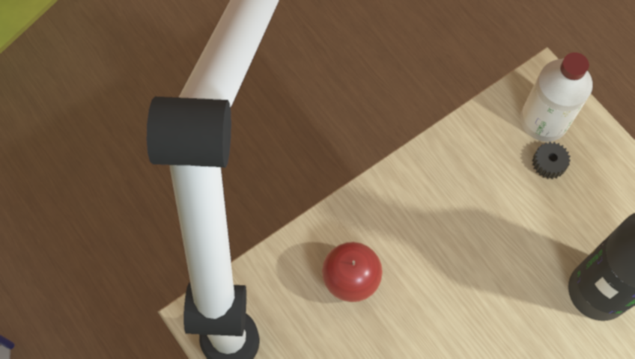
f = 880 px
**What's the length of the vector from the gear seen at x=553, y=155 to the bottle seen at x=556, y=97?**
Measured point to point, the gear seen at x=553, y=155 and the bottle seen at x=556, y=97 are 10.2 cm apart.

**What's the length of the vector from the spot at x=235, y=15 to the spot at x=542, y=333?**
Measured point to point, the spot at x=235, y=15 and the spot at x=542, y=333 are 54.9 cm apart.

**What's the length of the vector from the spot at x=602, y=94 to the spot at x=603, y=268?**
Measured point to point, the spot at x=602, y=94 and the spot at x=603, y=268 are 125.6 cm apart.

**What's the length of the vector from the spot at x=201, y=336 to the spot at x=222, y=111?**
Measured point to point, the spot at x=201, y=336 and the spot at x=222, y=111 are 43.0 cm apart.

**How much distance separates the camera from the bottle seen at x=556, y=97?**
The distance from the camera to the bottle seen at x=556, y=97 comes out to 103.9 cm.

**Along the viewing direction, how far away is the gear seen at x=553, y=155?**
The range from the camera to the gear seen at x=553, y=155 is 111.5 cm.

**farther from camera: the spot at x=201, y=336 or the spot at x=602, y=94?**
Seen from the camera, of the spot at x=201, y=336 and the spot at x=602, y=94 the further one is the spot at x=602, y=94.

